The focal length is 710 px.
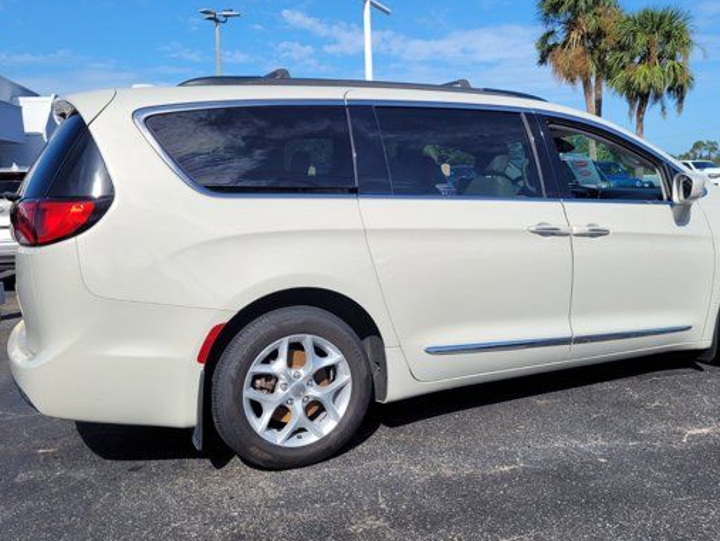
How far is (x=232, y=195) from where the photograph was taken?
3161 mm

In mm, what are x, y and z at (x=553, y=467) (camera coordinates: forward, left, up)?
(3175, -881, -901)

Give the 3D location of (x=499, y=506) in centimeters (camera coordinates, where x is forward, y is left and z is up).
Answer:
(284, -57, -96)

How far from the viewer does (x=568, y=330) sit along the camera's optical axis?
3.87 m

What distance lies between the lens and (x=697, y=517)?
2.68 m

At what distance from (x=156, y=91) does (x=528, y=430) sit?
2483 mm

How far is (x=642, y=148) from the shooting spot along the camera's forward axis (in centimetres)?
430

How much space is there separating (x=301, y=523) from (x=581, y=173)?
9.08 ft

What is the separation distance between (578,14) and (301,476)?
88.9 feet

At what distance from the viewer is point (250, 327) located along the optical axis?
10.3 ft

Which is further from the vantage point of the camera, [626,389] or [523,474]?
[626,389]

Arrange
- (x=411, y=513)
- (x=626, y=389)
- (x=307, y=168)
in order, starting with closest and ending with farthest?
1. (x=411, y=513)
2. (x=307, y=168)
3. (x=626, y=389)

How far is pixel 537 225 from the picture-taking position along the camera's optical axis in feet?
12.2

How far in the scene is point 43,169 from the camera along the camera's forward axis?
127 inches

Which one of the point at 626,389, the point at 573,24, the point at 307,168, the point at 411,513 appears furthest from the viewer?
the point at 573,24

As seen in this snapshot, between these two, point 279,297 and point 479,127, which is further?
point 479,127

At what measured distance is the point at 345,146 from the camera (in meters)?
3.48

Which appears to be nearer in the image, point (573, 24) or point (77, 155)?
point (77, 155)

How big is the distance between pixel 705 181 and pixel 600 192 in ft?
2.22

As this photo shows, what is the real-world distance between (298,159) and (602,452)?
2013 mm

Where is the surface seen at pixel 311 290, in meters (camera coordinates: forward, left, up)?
(3.28, 0.22, -0.09)

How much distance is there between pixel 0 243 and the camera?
827cm

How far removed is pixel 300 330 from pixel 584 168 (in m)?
2.41
